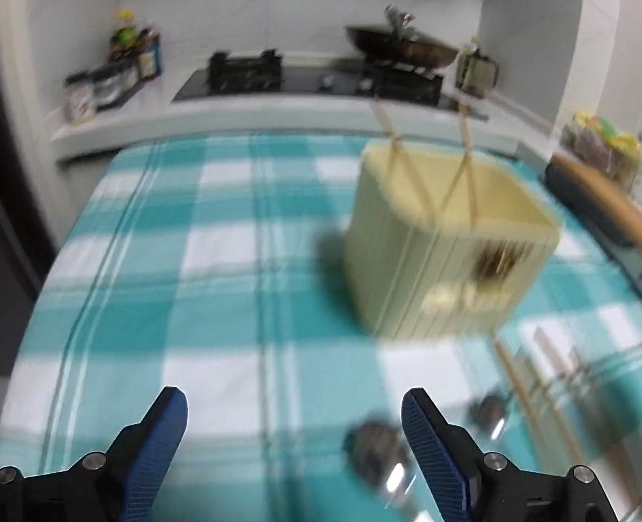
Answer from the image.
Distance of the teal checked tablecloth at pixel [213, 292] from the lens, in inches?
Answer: 11.8
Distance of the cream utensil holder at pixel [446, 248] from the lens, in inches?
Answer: 8.3
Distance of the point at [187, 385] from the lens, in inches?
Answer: 8.9
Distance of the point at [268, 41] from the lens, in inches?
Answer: 37.3
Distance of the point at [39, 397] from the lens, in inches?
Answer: 7.4
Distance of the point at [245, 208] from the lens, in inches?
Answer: 16.0
